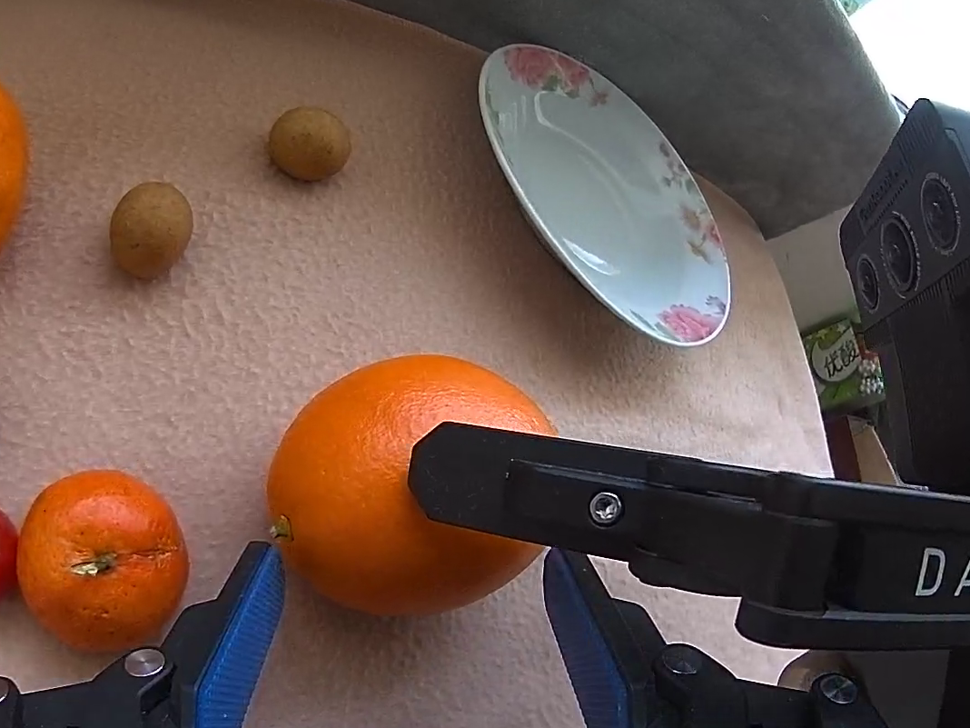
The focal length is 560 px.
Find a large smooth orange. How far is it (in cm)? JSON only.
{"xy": [378, 493], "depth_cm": 10.9}
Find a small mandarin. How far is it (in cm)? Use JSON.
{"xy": [100, 558], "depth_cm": 9.4}
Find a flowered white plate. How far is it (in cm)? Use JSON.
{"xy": [599, 191], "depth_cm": 27.4}
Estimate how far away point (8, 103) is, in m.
0.10
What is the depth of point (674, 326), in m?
0.24
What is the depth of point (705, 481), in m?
0.07
